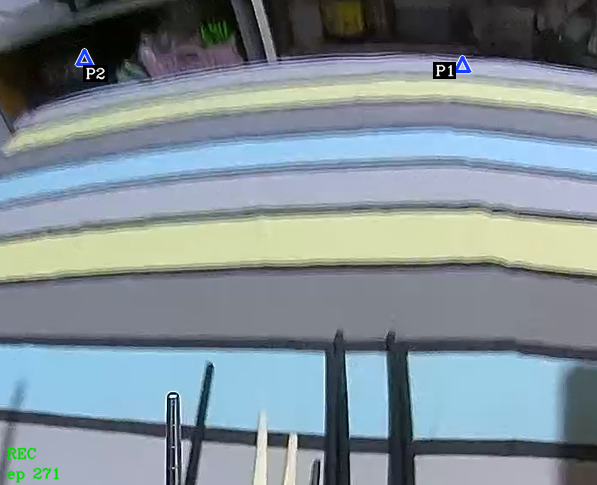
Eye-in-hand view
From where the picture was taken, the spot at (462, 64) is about 485 millimeters away.
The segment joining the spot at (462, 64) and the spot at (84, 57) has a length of 1103 millimeters.
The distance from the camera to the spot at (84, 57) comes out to 1275 millimeters.
